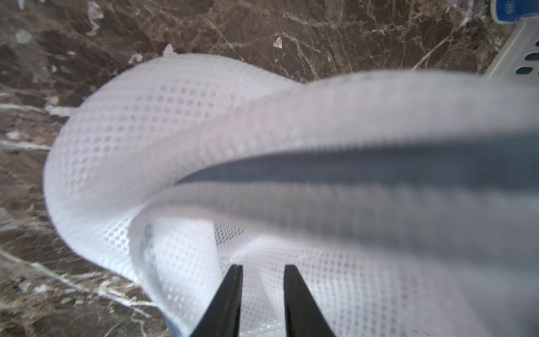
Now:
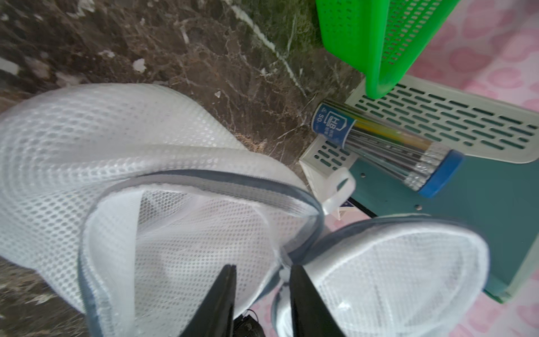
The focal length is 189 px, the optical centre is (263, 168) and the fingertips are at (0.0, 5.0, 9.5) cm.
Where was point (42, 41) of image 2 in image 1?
[85, 76]
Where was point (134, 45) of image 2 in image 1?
[154, 32]
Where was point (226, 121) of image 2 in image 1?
[305, 78]
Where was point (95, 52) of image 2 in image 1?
[125, 62]
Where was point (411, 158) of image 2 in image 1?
out of view
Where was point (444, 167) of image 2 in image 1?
out of view
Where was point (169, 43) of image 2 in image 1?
[187, 3]
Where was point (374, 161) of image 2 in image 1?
out of view
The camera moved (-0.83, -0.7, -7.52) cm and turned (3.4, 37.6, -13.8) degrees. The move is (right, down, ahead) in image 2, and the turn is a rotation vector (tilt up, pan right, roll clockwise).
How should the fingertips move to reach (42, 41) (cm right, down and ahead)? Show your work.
Match in image 1: (85, 76)
Lens distortion: small
Without the rotation = (85, 76) rotated by (-3.4, -37.6, 13.8) degrees = (-532, -296)
Parallax in x = -532 - 42 = -574 px
Pixels from centre = -532 - 263 = -795 px
Depth = (focal length * move right - pixels from centre * move ahead) / parallax = (189 * (-0.83) - (-795) * (-7.52)) / (-574) = (-156.87 - 5978.4) / (-574) = -6135.27 / (-574) = 10.7 cm
Right of the camera ≈ -12.6 cm
Down from the camera ≈ -6.8 cm
Offset = (right, down, depth) - fingertips = (-12.6, -6.8, 10.7) - (0.0, 5.0, 9.5) = (-12.6, -11.8, 1.2) cm
Would the fingertips close on that exact spot? no
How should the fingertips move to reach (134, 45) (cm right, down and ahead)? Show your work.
Match in image 1: (154, 32)
Lens distortion: small
Without the rotation = (154, 32) rotated by (-3.4, -37.6, 13.8) degrees = (-53, -132)
Parallax in x = -53 - 134 = -187 px
Pixels from centre = -53 - 263 = -316 px
Depth = (focal length * move right - pixels from centre * move ahead) / parallax = (189 * (-0.83) - (-316) * (-7.52)) / (-187) = (-156.87 - 2376.32) / (-187) = -2533.19 / (-187) = 13.5 cm
Right of the camera ≈ -9.2 cm
Down from the camera ≈ -8.2 cm
Offset = (right, down, depth) - fingertips = (-9.2, -8.2, 13.5) - (0.0, 5.0, 9.5) = (-9.2, -13.2, 4.0) cm
Would the fingertips close on that exact spot? no
